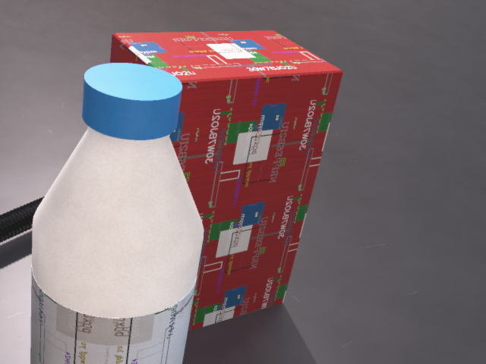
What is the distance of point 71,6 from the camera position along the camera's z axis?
0.85 m

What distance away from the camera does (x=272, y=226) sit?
13.80 inches

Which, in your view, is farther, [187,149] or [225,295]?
[225,295]

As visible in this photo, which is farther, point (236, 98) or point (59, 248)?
point (236, 98)

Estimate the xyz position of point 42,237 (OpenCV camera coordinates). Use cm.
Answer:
(-6.4, 1.8, 20.6)

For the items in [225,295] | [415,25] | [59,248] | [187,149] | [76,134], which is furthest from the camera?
[415,25]

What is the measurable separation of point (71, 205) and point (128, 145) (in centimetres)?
2.7

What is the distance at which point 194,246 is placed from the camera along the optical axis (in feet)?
0.71

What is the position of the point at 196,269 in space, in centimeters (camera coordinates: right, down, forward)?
(-1.6, 3.1, 22.5)

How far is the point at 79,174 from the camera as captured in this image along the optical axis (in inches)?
7.88

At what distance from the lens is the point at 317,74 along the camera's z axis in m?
0.31

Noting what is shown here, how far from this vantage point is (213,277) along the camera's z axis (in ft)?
1.13

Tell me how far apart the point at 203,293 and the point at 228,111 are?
10.8cm

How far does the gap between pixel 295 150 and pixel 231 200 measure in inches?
1.64

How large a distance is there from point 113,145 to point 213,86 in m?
0.09

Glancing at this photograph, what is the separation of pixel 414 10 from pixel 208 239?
989mm

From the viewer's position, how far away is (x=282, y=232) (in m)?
0.36

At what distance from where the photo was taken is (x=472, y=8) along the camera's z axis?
1306 mm

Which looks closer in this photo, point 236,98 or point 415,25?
point 236,98

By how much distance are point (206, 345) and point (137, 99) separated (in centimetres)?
20.0

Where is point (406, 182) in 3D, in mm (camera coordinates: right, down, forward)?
(144, 0, 566)

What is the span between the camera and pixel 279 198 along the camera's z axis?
0.34 meters

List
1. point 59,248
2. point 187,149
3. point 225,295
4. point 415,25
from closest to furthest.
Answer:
1. point 59,248
2. point 187,149
3. point 225,295
4. point 415,25
